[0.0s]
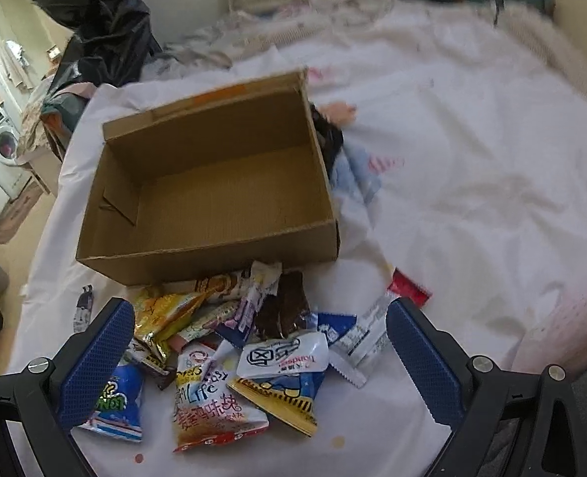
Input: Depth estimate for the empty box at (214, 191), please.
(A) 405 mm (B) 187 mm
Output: A
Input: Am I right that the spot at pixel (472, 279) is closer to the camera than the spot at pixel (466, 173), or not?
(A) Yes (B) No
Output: A
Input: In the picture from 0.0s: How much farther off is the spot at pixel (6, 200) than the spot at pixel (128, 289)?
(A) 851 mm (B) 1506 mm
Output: B
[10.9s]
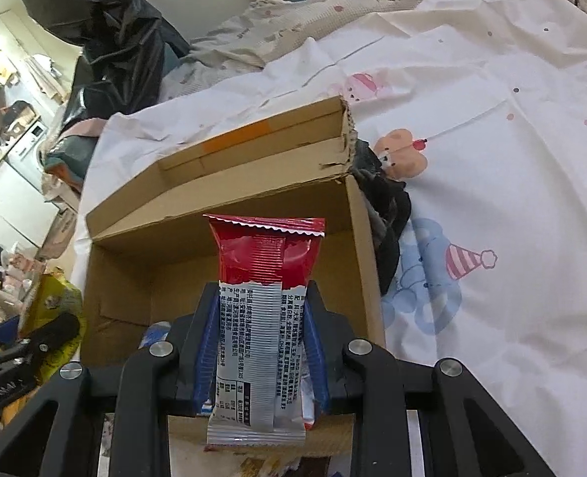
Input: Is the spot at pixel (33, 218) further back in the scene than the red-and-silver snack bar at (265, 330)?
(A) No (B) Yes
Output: B
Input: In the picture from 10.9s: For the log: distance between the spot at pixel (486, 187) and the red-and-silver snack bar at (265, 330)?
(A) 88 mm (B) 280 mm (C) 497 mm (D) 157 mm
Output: B
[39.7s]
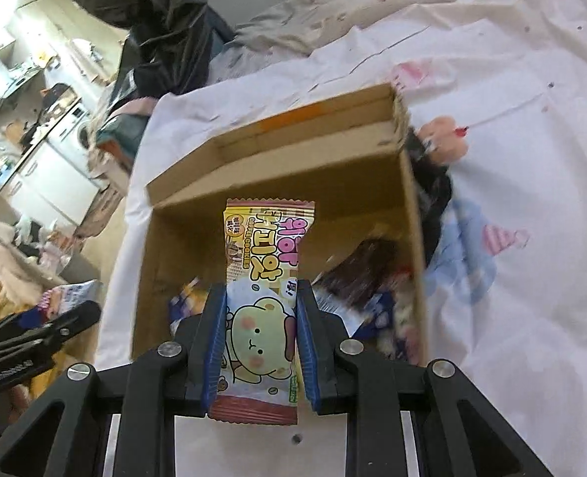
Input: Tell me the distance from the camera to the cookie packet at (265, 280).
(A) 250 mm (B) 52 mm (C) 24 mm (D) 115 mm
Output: D
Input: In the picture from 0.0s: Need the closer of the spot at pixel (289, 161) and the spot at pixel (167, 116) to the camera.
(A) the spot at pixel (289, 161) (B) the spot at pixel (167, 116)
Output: A
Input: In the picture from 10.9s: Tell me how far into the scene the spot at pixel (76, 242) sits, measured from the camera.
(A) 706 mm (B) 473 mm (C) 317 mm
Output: B
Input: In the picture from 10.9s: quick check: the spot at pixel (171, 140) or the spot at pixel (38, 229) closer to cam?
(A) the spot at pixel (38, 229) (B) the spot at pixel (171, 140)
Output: B
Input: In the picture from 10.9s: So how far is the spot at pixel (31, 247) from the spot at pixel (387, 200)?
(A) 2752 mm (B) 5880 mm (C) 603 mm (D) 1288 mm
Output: A
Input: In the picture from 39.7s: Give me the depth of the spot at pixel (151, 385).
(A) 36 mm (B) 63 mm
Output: B
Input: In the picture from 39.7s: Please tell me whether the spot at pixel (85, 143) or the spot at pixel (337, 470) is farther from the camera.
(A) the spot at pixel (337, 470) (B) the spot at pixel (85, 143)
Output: B
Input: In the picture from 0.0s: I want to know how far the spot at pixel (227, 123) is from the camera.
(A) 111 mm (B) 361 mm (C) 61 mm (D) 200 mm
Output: B
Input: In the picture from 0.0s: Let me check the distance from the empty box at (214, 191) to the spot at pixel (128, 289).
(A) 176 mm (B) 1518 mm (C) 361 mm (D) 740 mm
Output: A
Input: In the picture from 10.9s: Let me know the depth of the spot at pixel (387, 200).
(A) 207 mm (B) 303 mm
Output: B
